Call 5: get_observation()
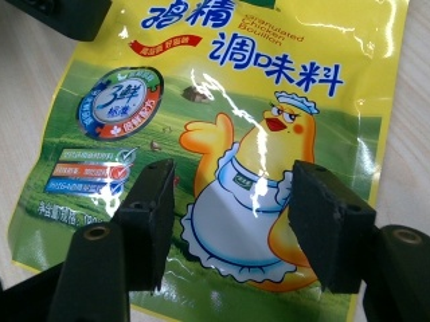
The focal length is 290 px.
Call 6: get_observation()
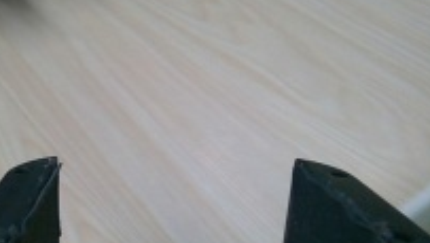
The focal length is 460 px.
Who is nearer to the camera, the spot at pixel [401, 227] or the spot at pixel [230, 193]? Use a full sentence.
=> Measured from the camera, the closer of the spot at pixel [401, 227] and the spot at pixel [230, 193] is the spot at pixel [401, 227].
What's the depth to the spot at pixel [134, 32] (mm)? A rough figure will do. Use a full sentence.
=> The spot at pixel [134, 32] lies at roughly 367 mm from the camera.
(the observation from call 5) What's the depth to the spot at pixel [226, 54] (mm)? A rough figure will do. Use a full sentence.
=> Looking through the camera, the spot at pixel [226, 54] is about 129 mm away.
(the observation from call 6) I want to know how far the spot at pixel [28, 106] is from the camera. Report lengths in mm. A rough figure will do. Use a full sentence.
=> The spot at pixel [28, 106] appears at a camera distance of 321 mm.
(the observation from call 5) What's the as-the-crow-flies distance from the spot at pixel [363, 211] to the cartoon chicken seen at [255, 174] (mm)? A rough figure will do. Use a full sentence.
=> The distance from the spot at pixel [363, 211] to the cartoon chicken seen at [255, 174] is 48 mm.
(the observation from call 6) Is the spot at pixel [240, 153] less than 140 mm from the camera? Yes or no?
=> No.
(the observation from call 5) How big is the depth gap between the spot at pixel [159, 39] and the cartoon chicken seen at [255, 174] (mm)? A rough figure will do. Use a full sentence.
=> From the camera, the spot at pixel [159, 39] is more distant than the cartoon chicken seen at [255, 174] by 30 mm.
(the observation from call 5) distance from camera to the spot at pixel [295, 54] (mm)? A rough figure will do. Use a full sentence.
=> The z-distance from the camera to the spot at pixel [295, 54] is 135 mm.
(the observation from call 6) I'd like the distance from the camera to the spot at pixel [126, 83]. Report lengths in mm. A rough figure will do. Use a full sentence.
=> From where the picture was taken, the spot at pixel [126, 83] is about 330 mm away.
